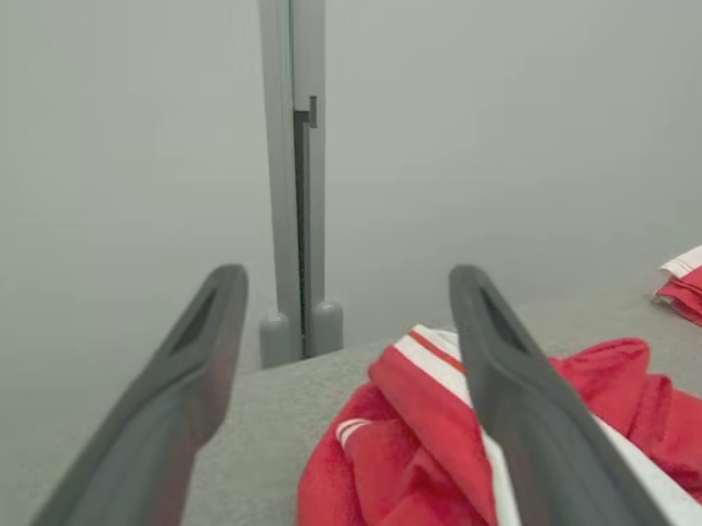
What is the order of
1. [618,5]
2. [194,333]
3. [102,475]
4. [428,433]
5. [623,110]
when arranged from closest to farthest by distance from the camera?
[102,475] → [194,333] → [428,433] → [618,5] → [623,110]

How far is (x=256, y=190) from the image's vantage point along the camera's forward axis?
567 mm

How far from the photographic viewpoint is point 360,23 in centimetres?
53.4

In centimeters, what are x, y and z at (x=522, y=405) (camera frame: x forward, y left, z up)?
(7.3, -2.4, -2.0)

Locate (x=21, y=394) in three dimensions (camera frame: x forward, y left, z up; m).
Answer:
(0.562, 0.344, -0.138)

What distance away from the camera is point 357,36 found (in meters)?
0.54

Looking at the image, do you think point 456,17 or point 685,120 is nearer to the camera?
point 456,17

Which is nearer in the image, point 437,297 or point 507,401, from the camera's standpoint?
point 507,401

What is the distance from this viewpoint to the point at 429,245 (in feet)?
2.23

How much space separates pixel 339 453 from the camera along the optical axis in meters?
0.23

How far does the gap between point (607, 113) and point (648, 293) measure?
0.34m

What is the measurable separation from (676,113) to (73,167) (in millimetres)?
783

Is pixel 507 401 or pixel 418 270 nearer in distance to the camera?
pixel 507 401

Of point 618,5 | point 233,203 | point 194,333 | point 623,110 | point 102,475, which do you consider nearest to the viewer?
point 102,475

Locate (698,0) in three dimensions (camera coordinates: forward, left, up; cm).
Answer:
(67.4, -46.6, 35.1)

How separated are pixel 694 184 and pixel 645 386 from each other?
0.74 meters

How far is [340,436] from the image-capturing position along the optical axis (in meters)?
0.24

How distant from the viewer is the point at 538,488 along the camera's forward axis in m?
0.07

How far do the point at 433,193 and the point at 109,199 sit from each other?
1.190 feet

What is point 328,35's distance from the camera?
0.53 metres

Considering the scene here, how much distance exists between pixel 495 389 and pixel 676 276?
43.4 centimetres

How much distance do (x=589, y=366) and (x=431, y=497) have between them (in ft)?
0.30

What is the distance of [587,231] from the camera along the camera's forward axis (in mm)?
775
